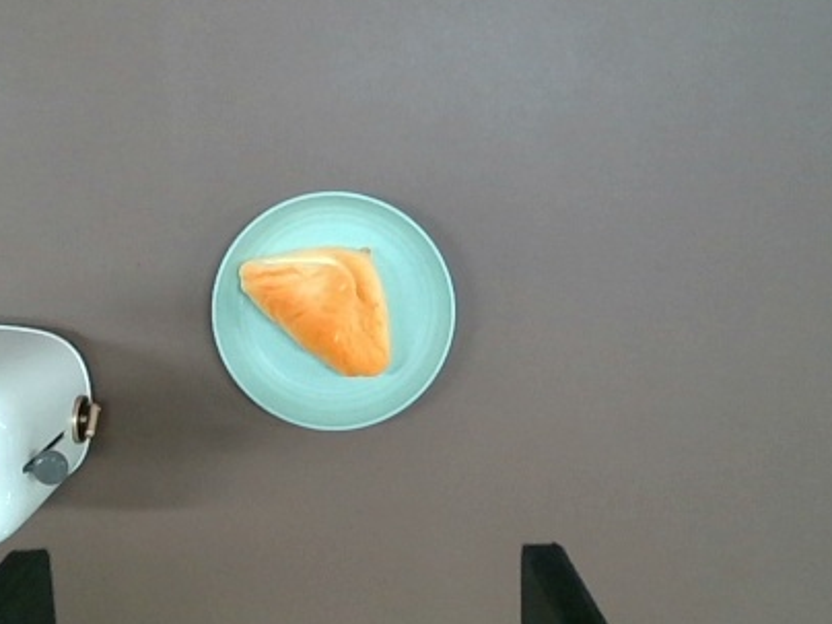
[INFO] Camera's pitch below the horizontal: 78°
